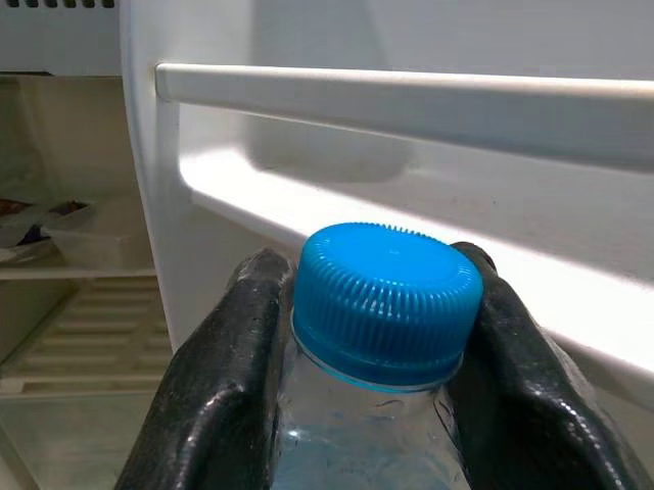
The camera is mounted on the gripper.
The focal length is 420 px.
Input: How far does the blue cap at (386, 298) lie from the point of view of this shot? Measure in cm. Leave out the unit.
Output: 5.9
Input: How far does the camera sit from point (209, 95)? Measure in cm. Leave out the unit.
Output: 15.9
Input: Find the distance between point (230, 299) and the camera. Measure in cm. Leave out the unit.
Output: 6.8
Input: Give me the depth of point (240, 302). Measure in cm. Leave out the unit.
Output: 6.6
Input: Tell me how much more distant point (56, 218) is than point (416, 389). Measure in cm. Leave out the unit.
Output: 41.4
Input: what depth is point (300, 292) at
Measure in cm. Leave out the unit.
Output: 6.8
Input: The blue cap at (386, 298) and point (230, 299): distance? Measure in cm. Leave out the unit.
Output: 2.6
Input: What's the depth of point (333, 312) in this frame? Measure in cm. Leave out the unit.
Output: 6.2
